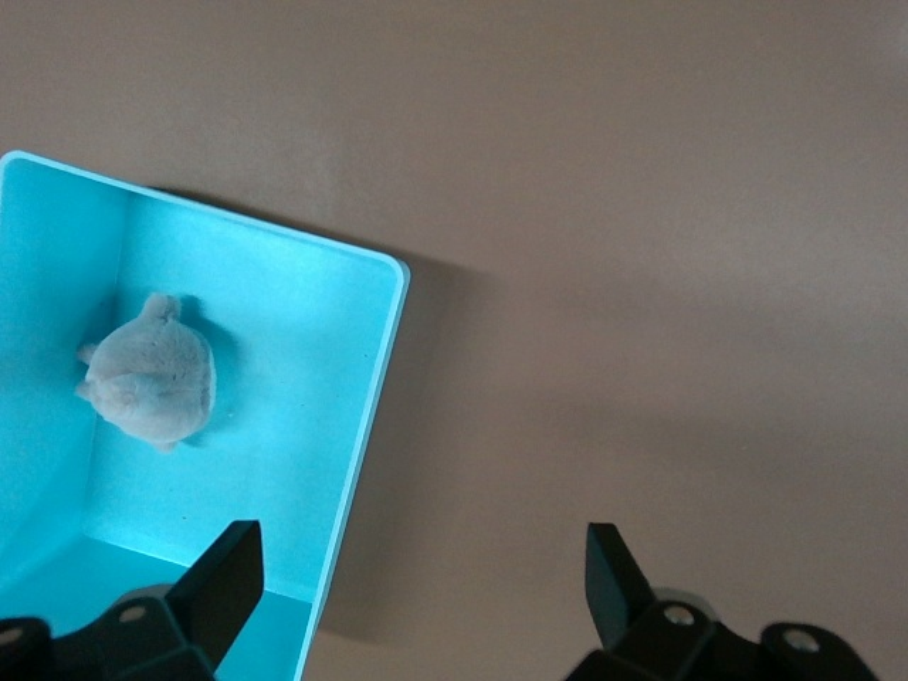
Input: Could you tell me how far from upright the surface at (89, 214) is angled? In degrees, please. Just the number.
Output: 4
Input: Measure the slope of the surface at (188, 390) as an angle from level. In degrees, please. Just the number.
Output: 70
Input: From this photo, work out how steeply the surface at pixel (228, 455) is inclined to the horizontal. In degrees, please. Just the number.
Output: 1
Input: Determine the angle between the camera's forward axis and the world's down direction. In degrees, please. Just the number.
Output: 11
